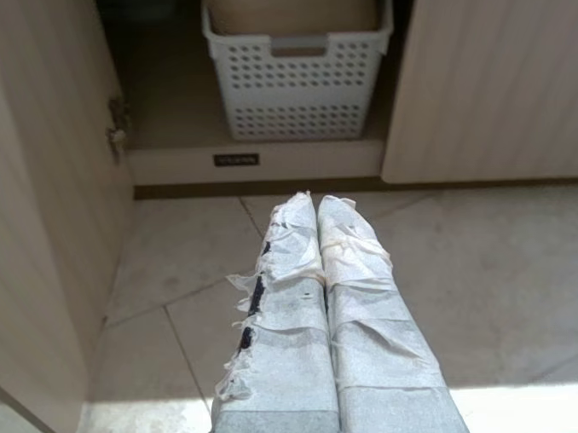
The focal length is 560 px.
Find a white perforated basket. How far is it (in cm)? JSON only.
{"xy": [297, 96], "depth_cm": 84.3}
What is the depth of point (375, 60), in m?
0.782
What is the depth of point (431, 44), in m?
0.684
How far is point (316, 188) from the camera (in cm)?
94.1
